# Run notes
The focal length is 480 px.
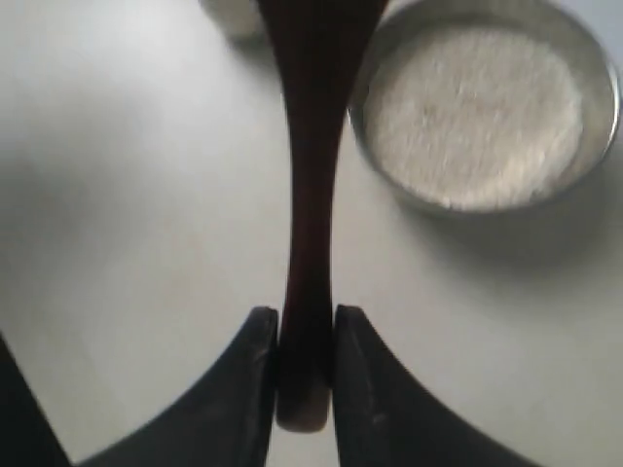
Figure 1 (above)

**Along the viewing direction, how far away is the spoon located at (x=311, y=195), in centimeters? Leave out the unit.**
9

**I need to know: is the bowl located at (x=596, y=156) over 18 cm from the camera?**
yes

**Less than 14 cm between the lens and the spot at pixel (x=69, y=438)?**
no

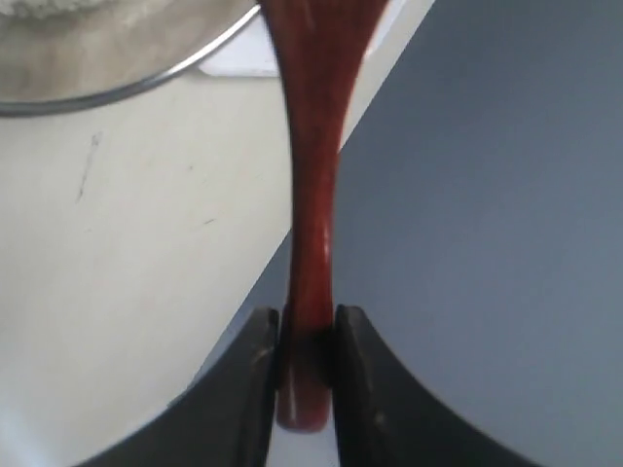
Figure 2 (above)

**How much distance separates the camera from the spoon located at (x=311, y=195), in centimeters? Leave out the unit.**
9

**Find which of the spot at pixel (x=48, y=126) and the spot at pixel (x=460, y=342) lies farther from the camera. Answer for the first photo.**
spot at pixel (x=48, y=126)

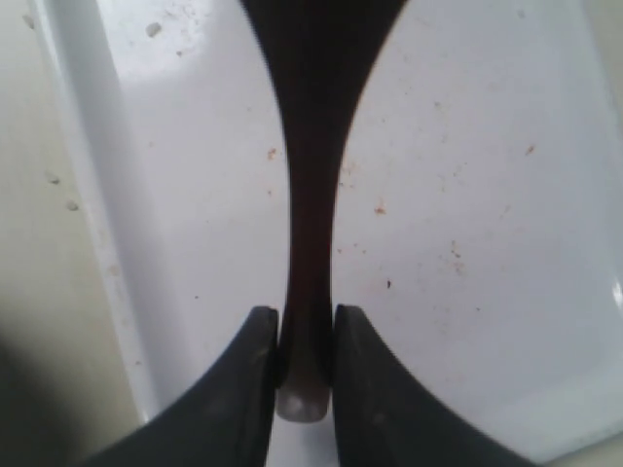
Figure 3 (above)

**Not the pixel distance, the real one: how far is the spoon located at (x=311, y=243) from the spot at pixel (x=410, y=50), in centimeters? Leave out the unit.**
12

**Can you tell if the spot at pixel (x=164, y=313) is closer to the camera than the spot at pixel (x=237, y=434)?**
no

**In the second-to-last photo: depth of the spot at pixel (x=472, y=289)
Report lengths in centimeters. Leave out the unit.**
71

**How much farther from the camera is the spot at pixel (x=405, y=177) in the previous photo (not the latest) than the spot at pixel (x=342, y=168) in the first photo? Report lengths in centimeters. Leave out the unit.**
40

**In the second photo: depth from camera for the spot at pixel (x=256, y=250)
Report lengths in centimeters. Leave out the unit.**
51

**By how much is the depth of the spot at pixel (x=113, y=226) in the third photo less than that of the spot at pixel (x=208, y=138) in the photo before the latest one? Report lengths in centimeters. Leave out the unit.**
12

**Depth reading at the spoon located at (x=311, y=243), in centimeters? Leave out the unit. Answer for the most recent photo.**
9

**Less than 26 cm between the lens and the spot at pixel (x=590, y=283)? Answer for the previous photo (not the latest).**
no

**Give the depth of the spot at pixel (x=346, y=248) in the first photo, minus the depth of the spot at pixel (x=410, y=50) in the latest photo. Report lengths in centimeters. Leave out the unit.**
13

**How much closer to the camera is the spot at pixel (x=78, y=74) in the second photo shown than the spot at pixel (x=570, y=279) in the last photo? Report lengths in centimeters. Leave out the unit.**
7

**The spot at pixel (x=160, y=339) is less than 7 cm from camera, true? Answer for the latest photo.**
no

